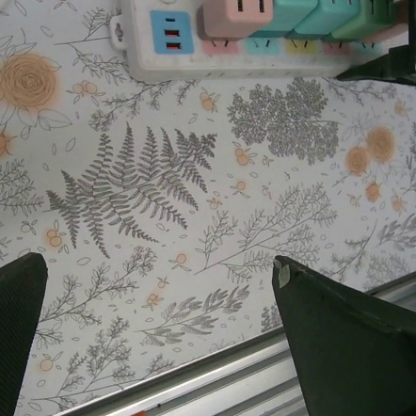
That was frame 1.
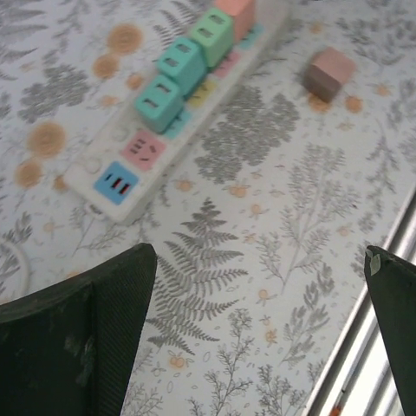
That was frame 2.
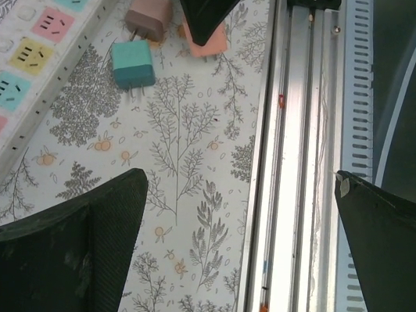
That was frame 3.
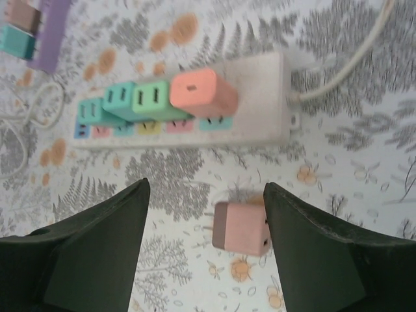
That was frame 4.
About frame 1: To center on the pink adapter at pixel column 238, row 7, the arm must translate right.
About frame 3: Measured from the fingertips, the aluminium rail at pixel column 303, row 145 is 22.0 cm away.
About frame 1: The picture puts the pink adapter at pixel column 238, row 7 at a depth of 26.3 cm.
